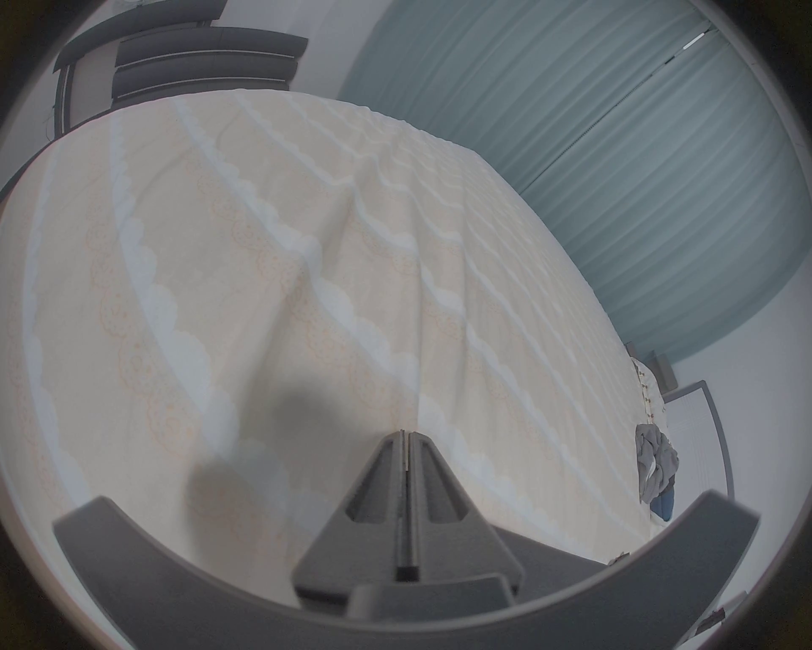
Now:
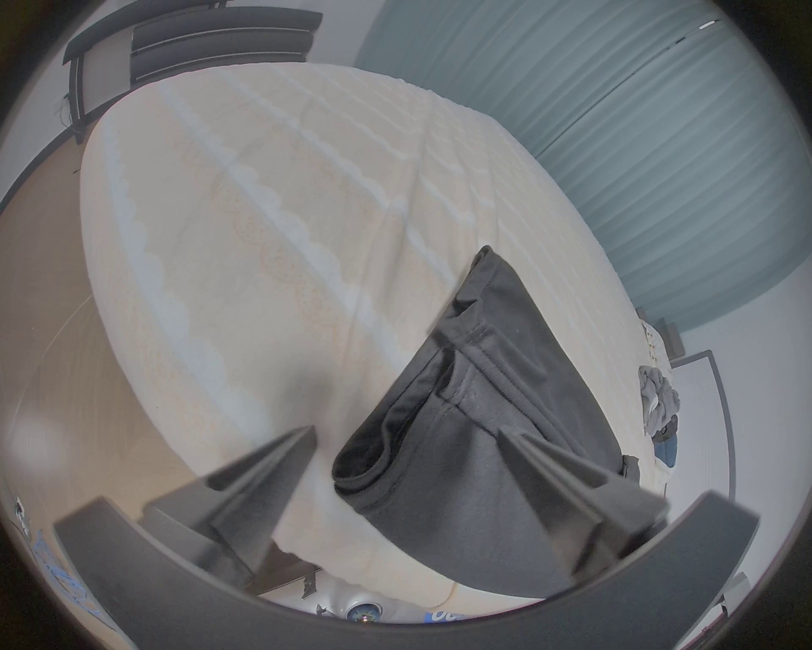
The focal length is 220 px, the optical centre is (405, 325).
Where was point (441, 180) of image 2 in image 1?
[362, 278]
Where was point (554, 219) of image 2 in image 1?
[546, 279]
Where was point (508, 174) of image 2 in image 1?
[490, 226]
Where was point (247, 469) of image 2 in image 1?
on the gripper
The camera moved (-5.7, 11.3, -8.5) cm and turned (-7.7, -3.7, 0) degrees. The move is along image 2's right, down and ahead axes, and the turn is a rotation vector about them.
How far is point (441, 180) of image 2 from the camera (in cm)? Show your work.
Match in image 1: (362, 278)
Lens distortion: too large to triangulate
Depth ~ 21.2 cm
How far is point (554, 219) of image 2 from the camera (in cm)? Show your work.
Match in image 1: (546, 279)
Lens distortion: too large to triangulate
Depth ~ 42.2 cm
